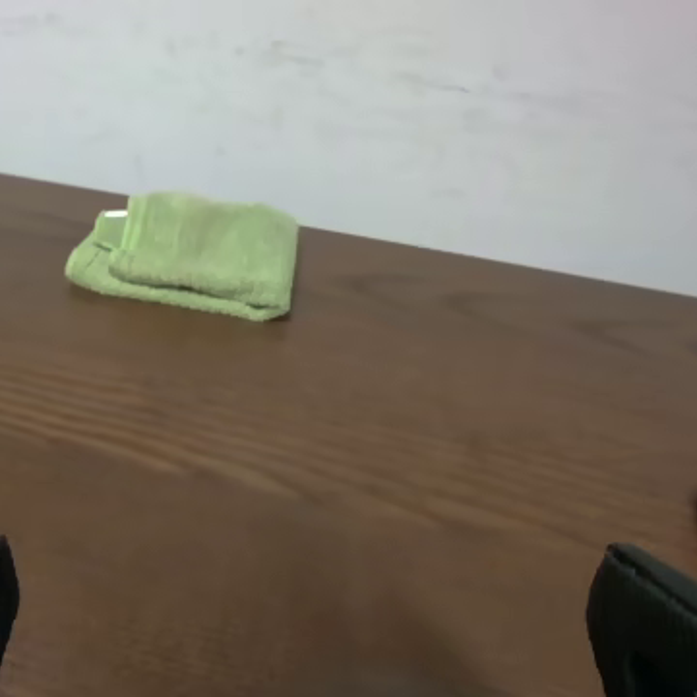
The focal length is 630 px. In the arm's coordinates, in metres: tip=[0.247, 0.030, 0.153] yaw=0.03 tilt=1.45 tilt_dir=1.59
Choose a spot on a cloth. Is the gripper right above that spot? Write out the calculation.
Cloth: at (198, 252)
Spot straight below the gripper: below the picture
Offset right in the picture: about -0.064 m
Offset up in the picture: about 0.382 m
Picture right, in the arm's axes = (cos(yaw), sin(yaw)) = (cos(0.03), sin(0.03)) = (1.000, 0.030)
Picture up, in the arm's axes = (-sin(yaw), cos(yaw)) = (-0.030, 1.000)
Move = offset right * picture right + offset up * picture up = -0.064 * (1.000, 0.030) + 0.382 * (-0.030, 1.000) = (-0.075, 0.380) m
Goal = tip + move = (0.247, 0.030) + (-0.075, 0.380) = (0.172, 0.410) m
Length of the move = sqrt((-0.075)^2 + 0.380^2) = 0.387 m
Lined up (within 0.02 m)? 0.387 >= 0.02, so no
